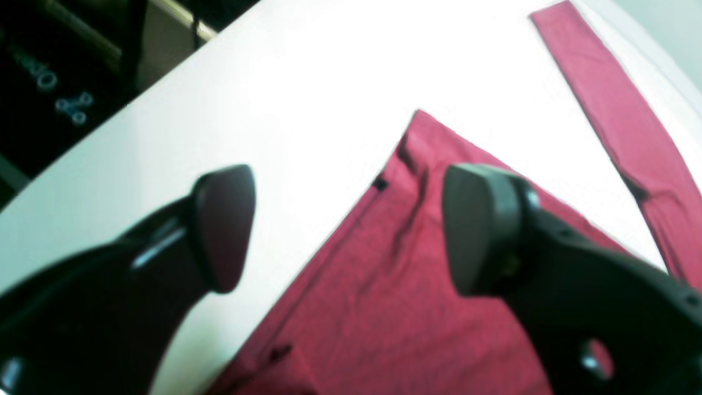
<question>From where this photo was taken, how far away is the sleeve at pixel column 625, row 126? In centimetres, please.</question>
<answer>40.1 cm</answer>
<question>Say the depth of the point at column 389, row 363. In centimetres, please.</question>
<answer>23.1 cm</answer>
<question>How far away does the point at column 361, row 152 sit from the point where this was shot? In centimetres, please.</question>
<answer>28.8 cm</answer>
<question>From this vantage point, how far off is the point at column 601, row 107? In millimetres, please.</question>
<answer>401 mm</answer>
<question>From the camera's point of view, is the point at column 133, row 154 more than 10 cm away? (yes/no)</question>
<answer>yes</answer>
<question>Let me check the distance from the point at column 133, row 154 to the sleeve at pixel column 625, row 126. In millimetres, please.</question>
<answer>554 mm</answer>
